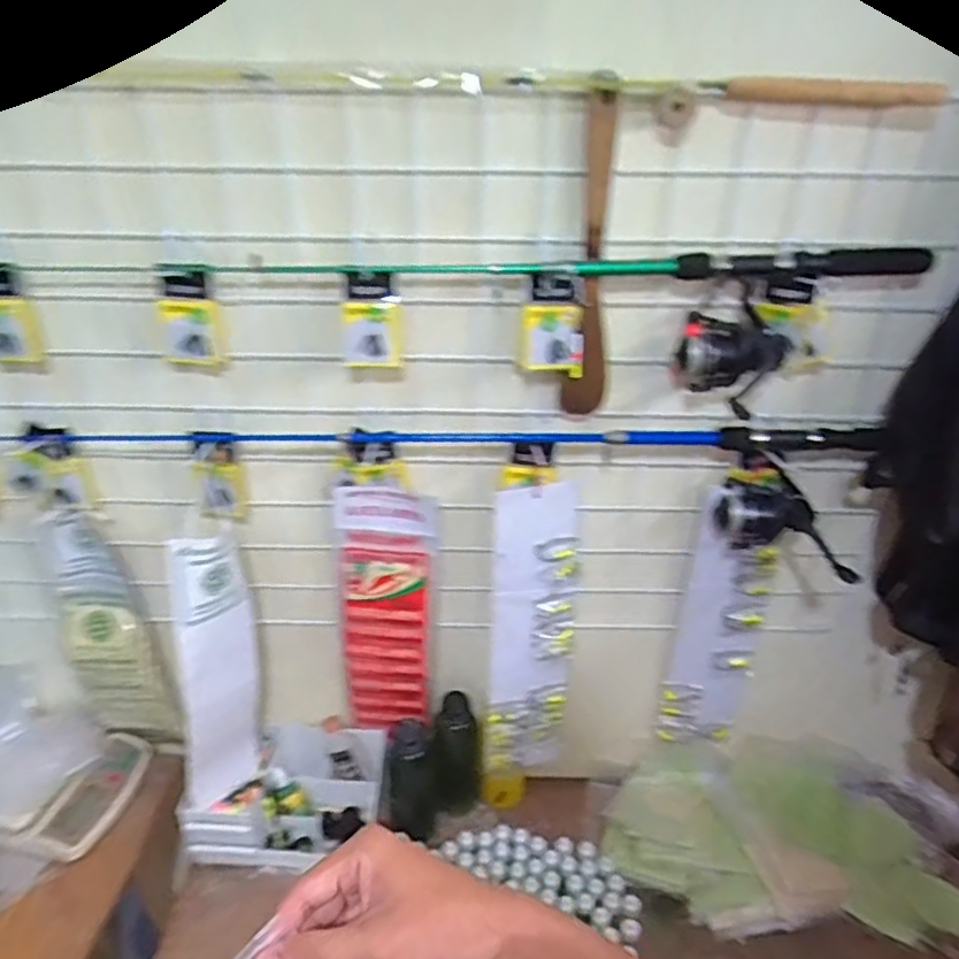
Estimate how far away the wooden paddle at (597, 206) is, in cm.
69.8
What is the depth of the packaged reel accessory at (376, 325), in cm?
71.1
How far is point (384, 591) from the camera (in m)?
0.88
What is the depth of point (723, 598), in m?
0.90
